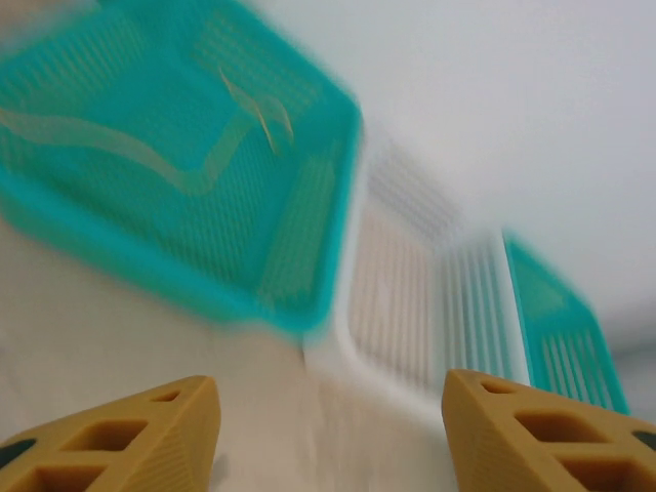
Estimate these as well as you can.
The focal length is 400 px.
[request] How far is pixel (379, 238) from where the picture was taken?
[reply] about 567 millimetres
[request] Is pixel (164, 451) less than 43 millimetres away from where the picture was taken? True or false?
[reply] false
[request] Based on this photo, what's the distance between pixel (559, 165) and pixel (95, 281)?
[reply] about 620 millimetres
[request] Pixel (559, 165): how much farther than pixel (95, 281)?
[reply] about 286 millimetres
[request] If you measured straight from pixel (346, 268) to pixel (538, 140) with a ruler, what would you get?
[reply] about 409 millimetres
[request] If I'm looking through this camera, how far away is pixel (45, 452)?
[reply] about 61 millimetres
